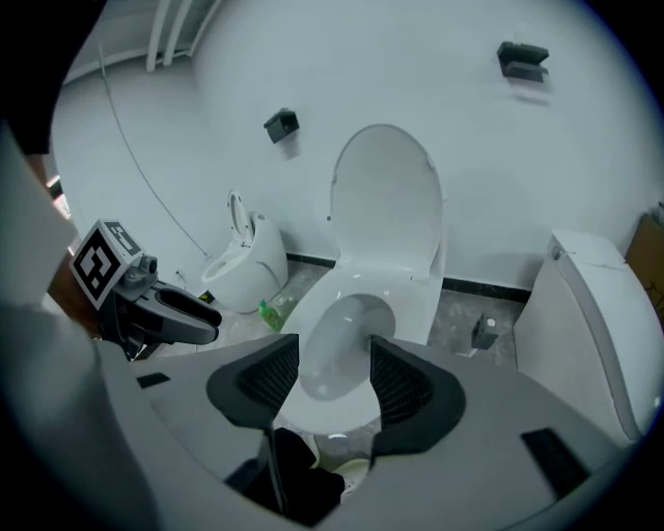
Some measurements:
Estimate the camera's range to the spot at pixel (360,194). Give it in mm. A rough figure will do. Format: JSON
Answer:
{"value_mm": 457}
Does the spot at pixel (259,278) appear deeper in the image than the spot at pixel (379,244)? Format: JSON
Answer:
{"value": true}
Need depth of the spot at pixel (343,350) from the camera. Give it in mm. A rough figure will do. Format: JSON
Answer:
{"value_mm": 506}
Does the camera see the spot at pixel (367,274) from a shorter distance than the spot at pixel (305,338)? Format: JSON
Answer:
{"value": false}
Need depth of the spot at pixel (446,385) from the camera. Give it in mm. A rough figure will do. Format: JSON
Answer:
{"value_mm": 40}
